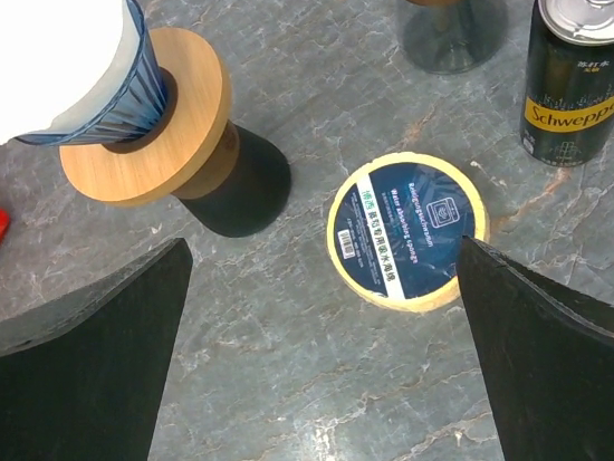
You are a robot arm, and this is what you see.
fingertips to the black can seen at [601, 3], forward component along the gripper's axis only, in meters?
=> 0.118 m.
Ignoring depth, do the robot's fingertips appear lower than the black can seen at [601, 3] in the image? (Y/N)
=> Y.
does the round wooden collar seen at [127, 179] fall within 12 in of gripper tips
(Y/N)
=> Y.
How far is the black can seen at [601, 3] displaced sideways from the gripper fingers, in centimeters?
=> Right 12.5 cm.
